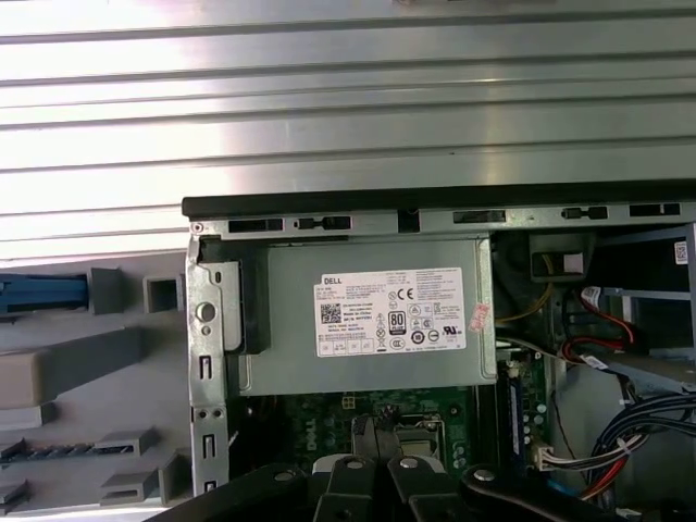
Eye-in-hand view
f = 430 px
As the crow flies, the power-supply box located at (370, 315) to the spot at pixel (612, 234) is 19 centimeters.
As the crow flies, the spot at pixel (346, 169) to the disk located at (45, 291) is 25 centimeters.
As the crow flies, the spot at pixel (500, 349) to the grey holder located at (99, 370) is 31 centimeters.
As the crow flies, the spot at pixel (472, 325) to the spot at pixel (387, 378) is 5 centimeters.
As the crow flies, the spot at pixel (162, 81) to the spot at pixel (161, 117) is 3 centimeters.
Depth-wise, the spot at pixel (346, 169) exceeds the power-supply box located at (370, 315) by 16 centimeters.
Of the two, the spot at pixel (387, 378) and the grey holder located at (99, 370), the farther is the grey holder located at (99, 370).
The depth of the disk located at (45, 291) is 29 centimeters.
